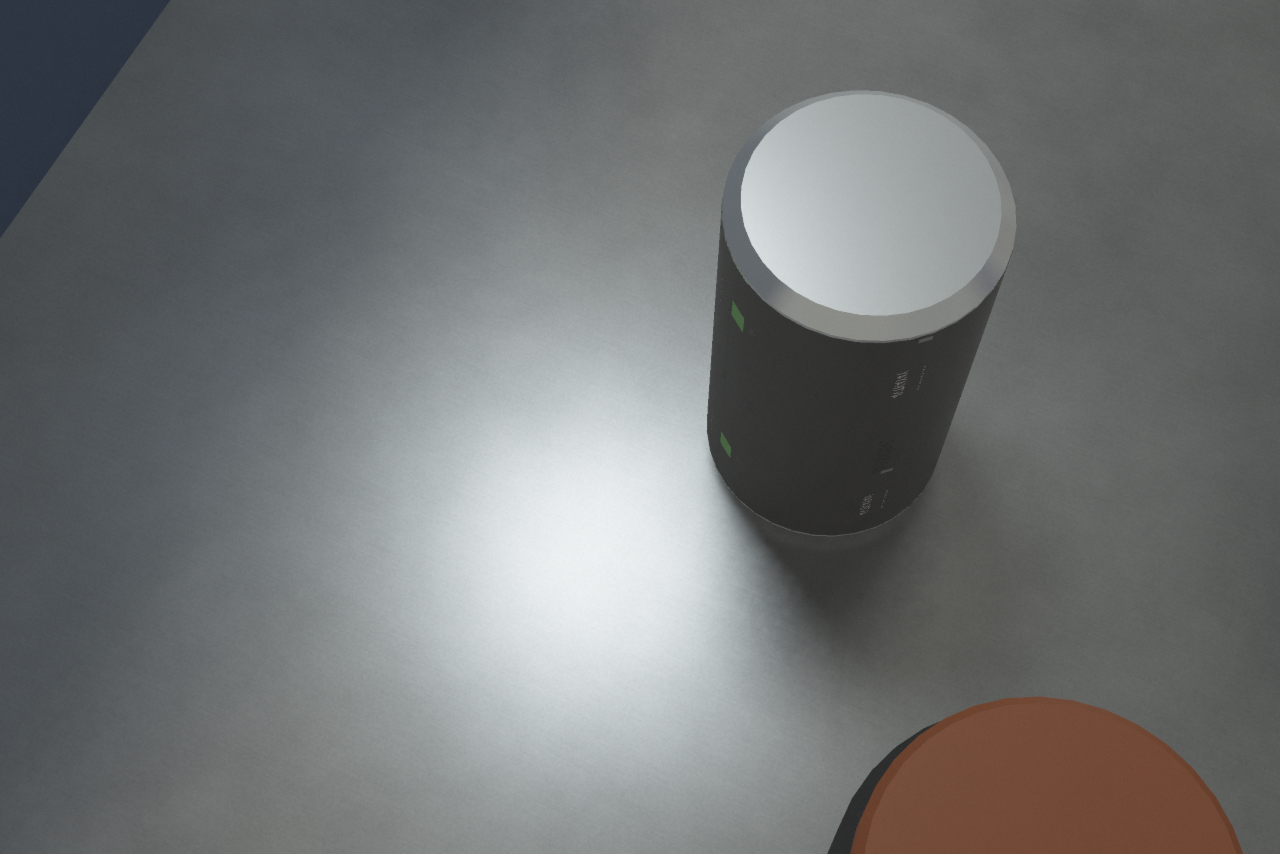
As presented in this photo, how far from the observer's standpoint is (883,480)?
461mm

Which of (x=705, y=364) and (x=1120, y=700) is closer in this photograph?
(x=1120, y=700)

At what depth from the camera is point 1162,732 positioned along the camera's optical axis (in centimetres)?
47.1

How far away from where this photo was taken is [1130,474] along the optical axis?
0.503m

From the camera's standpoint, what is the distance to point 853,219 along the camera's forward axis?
1.300ft

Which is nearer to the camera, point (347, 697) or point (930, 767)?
point (930, 767)

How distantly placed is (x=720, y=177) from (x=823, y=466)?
0.131 metres

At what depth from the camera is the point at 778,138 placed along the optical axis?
1.331 feet

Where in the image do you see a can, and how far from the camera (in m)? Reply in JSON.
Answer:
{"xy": [850, 305], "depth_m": 0.387}

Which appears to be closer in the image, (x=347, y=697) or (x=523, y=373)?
(x=347, y=697)

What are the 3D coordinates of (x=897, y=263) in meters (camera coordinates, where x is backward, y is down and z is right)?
(-0.392, -0.036, 0.056)

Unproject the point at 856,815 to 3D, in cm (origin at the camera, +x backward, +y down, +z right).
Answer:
(-37.2, 8.1, 4.5)

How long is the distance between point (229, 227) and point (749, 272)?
0.208 m

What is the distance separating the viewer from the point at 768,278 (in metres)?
0.391

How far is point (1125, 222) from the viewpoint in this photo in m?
0.538

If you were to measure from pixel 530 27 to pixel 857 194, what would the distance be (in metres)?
0.205

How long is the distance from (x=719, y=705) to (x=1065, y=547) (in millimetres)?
106

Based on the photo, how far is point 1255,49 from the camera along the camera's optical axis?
56.5cm
